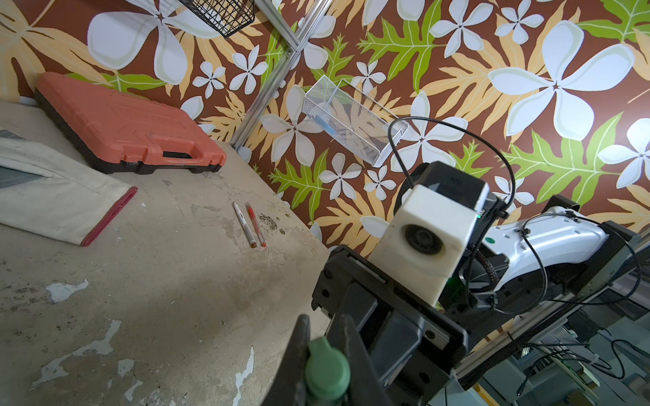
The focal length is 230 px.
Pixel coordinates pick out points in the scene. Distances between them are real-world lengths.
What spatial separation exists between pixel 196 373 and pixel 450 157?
2.292 feet

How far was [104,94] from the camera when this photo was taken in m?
0.419

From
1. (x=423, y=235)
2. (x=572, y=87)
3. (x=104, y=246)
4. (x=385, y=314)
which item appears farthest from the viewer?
(x=572, y=87)

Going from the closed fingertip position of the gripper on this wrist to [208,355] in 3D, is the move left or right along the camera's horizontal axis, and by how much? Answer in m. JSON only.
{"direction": "left", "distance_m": 0.141}

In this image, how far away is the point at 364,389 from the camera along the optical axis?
6.0cm

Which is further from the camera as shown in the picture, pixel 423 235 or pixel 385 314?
pixel 385 314

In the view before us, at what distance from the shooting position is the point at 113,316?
0.243m

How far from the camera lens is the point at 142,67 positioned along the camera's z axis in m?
0.481

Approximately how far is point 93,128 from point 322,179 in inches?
21.92

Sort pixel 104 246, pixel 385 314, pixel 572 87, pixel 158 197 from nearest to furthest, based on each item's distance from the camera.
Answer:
pixel 385 314
pixel 104 246
pixel 158 197
pixel 572 87

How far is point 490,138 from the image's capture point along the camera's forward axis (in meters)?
0.605

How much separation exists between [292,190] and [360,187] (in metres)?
0.247

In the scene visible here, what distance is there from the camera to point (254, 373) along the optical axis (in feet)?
0.980

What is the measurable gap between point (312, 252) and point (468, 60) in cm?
64.2

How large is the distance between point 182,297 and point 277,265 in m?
0.206

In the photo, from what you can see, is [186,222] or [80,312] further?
[186,222]

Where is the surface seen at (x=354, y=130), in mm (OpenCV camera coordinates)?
(100, -211, 726)

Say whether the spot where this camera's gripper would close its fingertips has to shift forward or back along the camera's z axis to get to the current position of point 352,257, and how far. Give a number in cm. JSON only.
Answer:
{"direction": "forward", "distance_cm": 7.5}

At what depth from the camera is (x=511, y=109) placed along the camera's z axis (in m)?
0.585

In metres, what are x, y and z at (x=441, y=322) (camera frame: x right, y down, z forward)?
(0.075, 0.073, 0.145)

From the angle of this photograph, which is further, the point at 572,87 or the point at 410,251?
the point at 572,87

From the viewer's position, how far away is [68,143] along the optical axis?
0.360m

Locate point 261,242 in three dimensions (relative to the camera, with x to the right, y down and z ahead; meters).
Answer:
(-0.139, 0.087, 0.507)

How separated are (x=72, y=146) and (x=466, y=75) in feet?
2.800

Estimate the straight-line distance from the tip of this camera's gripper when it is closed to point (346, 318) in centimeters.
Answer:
1.2

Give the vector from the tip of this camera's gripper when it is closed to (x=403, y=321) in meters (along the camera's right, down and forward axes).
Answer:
(0.047, 0.016, 0.038)

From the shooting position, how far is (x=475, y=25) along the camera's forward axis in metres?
0.597
